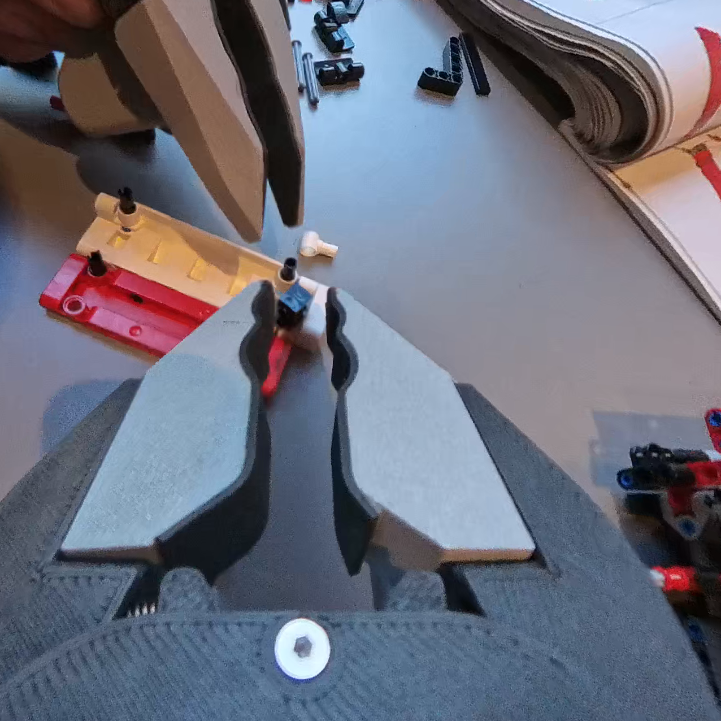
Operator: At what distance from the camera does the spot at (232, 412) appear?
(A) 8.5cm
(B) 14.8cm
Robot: A
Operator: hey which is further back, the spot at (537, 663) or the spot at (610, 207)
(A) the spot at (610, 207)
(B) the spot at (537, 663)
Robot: A
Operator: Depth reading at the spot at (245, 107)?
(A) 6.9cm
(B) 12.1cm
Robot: B
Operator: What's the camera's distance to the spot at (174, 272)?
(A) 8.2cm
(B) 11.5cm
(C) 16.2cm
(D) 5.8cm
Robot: C
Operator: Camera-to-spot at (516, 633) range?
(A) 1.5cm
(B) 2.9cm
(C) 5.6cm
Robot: C
